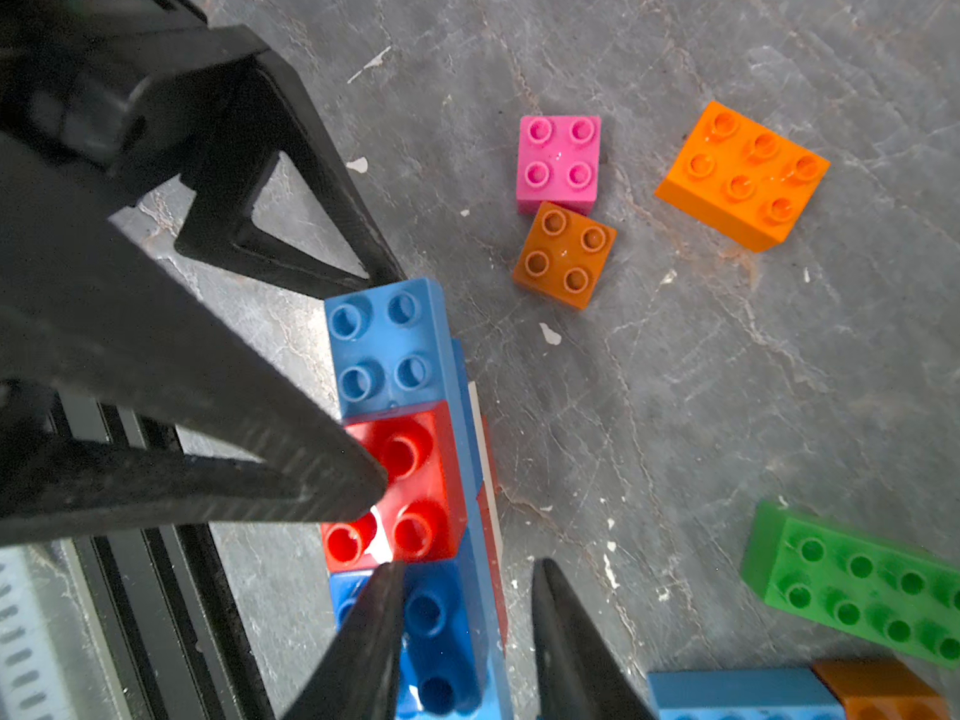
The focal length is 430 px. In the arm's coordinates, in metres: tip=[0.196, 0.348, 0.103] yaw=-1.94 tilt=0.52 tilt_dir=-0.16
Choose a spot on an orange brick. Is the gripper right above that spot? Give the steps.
Orange brick: at (741, 181)
Going straight down, the gripper lands at: (472, 570)
Error right in the picture ~ 0.093 m
Error up in the picture ~ 0.110 m
Picture right, in the arm's axes = (cos(yaw), sin(yaw)) = (cos(-1.94), sin(-1.94)) = (-0.361, -0.933)
Picture up, in the arm's axes = (-sin(yaw), cos(yaw)) = (0.933, -0.361)
Move = error right * picture right + error up * picture up = 0.093 * (-0.361, -0.933) + 0.110 * (0.933, -0.361) = (0.069, -0.126) m
New position = tip + move = (0.196, 0.348) + (0.069, -0.126) = (0.265, 0.222) m
Length of the move = sqrt(0.069**2 + (-0.126)**2) = 0.144 m
Lined up (within 0.02 m)? 0.144 >= 0.02, so no
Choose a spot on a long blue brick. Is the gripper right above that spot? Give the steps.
Long blue brick: at (699, 695)
Going straight down, the gripper lands at: (472, 570)
Error right in the picture ~ 0.081 m
Error up in the picture ~ -0.075 m
Picture right, in the arm's axes = (cos(yaw), sin(yaw)) = (cos(-1.94), sin(-1.94)) = (-0.361, -0.933)
Picture up, in the arm's axes = (-sin(yaw), cos(yaw)) = (0.933, -0.361)
Move = error right * picture right + error up * picture up = 0.081 * (-0.361, -0.933) + (-0.075) * (0.933, -0.361) = (-0.099, -0.048) m
New position = tip + move = (0.196, 0.348) + (-0.099, -0.048) = (0.097, 0.300) m
Length of the move = sqrt((-0.099)**2 + (-0.048)**2) = 0.110 m
Lined up (within 0.02 m)? 0.110 >= 0.02, so no
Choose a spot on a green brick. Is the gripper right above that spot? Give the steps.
Green brick: at (851, 581)
Going straight down, the gripper lands at: (472, 570)
Error right in the picture ~ 0.130 m
Error up in the picture ~ -0.027 m
Picture right, in the arm's axes = (cos(yaw), sin(yaw)) = (cos(-1.94), sin(-1.94)) = (-0.361, -0.933)
Picture up, in the arm's axes = (-sin(yaw), cos(yaw)) = (0.933, -0.361)
Move = error right * picture right + error up * picture up = 0.130 * (-0.361, -0.933) + (-0.027) * (0.933, -0.361) = (-0.072, -0.112) m
New position = tip + move = (0.196, 0.348) + (-0.072, -0.112) = (0.124, 0.236) m
Length of the move = sqrt((-0.072)**2 + (-0.112)**2) = 0.133 m
Lined up (within 0.02 m)? 0.133 >= 0.02, so no
